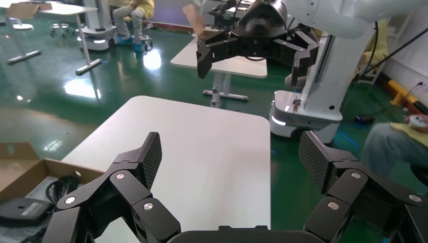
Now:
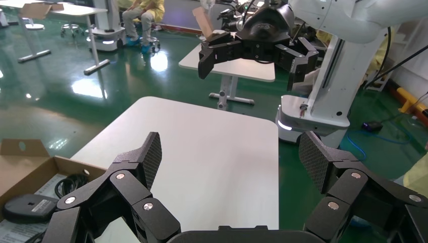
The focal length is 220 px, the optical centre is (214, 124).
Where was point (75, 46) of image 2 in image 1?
[66, 46]
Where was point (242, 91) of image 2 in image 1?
[235, 87]
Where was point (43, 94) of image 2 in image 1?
[35, 96]
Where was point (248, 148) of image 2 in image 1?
[240, 145]
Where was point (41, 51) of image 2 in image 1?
[30, 52]
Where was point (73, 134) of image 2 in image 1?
[66, 136]
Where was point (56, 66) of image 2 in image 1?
[47, 66]
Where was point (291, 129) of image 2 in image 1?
[285, 124]
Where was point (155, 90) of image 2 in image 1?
[148, 89]
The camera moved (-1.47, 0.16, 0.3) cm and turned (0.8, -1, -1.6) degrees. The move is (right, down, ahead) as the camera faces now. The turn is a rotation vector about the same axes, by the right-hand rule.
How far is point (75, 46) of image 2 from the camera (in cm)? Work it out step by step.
Same point in image 1: (66, 46)
Lens distortion: small
With the camera's turn undone = (66, 46) rotated by (-0.8, 1, 1.6) degrees = (74, 46)
Disparity in x = 74 - 75 = -1 px, too small to triangulate
Depth ~ 370.9 cm
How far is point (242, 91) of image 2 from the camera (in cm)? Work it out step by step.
Same point in image 1: (235, 87)
Lens distortion: small
With the camera's turn undone = (235, 87) rotated by (-0.8, 1, 1.6) degrees = (240, 91)
Disparity in x = 240 - 242 = -2 px, too small to triangulate
Depth ~ 290.6 cm
